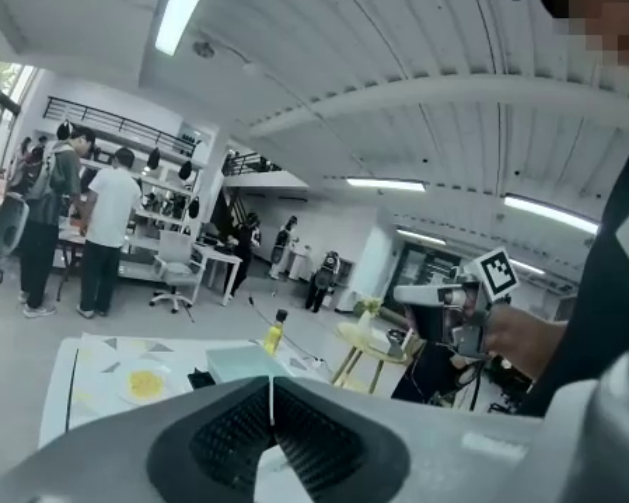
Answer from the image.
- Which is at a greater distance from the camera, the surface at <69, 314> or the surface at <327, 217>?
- the surface at <327, 217>
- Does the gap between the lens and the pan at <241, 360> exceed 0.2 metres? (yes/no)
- yes
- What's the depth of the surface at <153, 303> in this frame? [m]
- 1.93 metres
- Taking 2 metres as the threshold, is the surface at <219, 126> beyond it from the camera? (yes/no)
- yes
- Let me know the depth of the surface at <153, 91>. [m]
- 2.11 metres
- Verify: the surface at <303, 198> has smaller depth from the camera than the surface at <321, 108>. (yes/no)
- no
